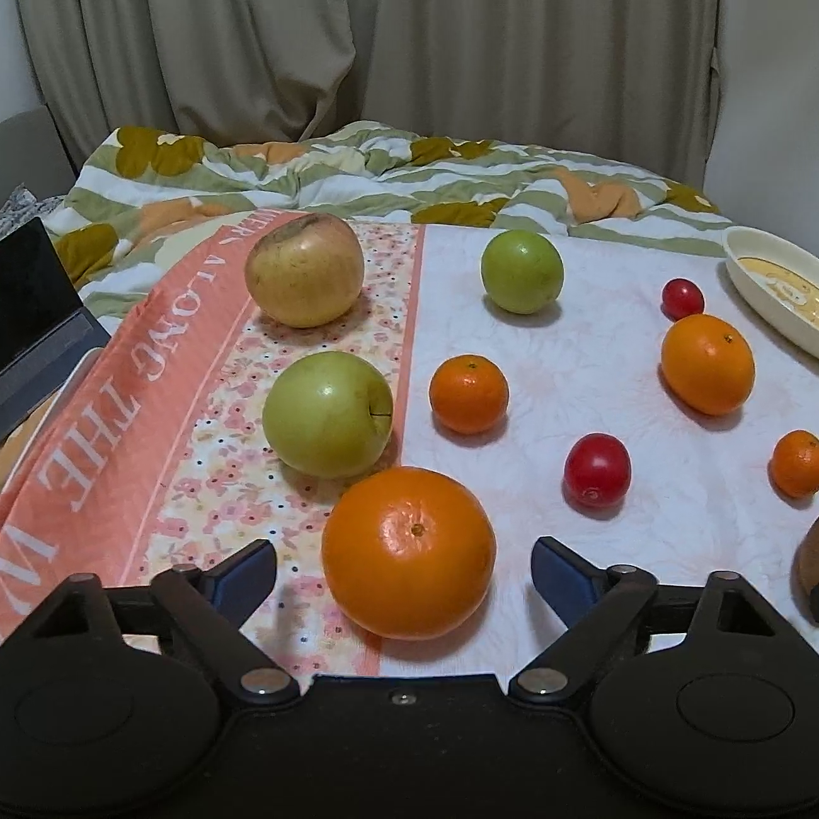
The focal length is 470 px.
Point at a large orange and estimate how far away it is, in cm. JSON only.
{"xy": [407, 552], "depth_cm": 13.7}
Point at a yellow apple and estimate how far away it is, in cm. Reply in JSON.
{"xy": [303, 268], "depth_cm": 24.0}
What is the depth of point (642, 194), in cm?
87.2
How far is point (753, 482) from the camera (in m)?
0.199
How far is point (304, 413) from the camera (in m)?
0.179
